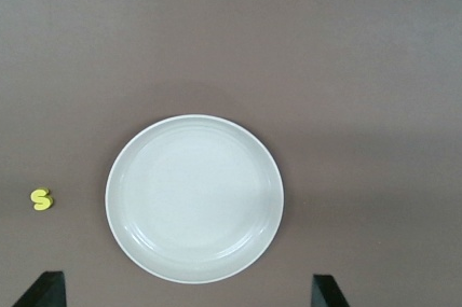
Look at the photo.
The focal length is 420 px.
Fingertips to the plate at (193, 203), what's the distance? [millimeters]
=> 323 mm
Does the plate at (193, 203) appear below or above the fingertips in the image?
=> above
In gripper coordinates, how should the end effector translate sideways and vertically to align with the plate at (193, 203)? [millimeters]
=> left 16 mm and down 60 mm
